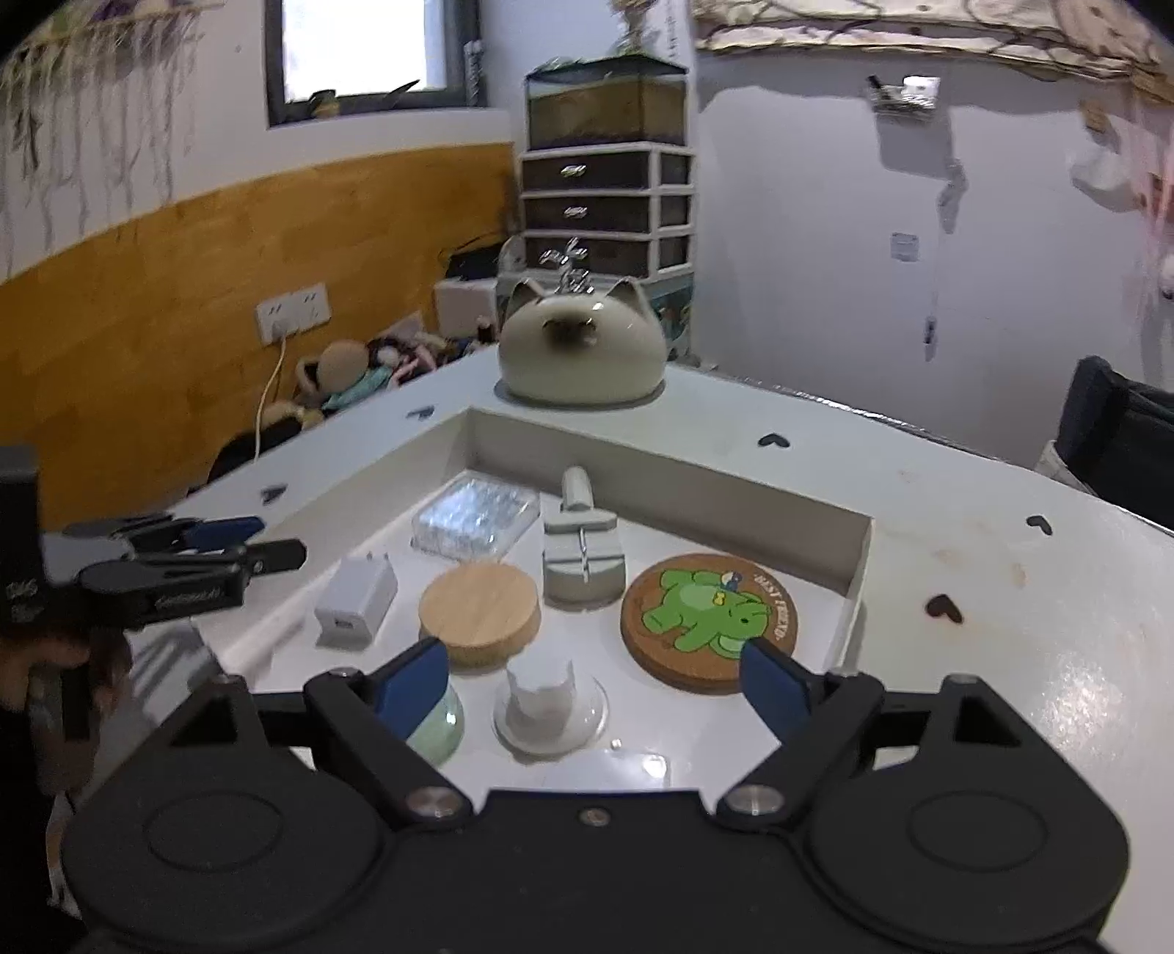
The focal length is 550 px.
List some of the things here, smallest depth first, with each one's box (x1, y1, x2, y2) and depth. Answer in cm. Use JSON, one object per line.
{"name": "white plastic suction hook", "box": [494, 644, 608, 759], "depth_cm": 22.8}
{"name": "light green round object", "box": [408, 682, 464, 767], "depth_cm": 22.8}
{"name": "white power adapter", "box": [315, 555, 398, 649], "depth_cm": 28.2}
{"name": "round wooden block", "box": [419, 562, 541, 668], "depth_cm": 28.6}
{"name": "round wooden block", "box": [621, 553, 798, 693], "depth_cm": 28.9}
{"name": "white tray", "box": [200, 411, 871, 805], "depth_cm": 36.8}
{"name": "clear plastic box", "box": [412, 477, 540, 561], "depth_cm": 37.1}
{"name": "cat-shaped ceramic container", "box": [499, 279, 667, 406], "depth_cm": 50.3}
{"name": "glass fish tank", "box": [526, 54, 687, 150], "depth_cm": 83.0}
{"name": "drawer storage cabinet", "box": [521, 142, 695, 280], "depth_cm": 95.6}

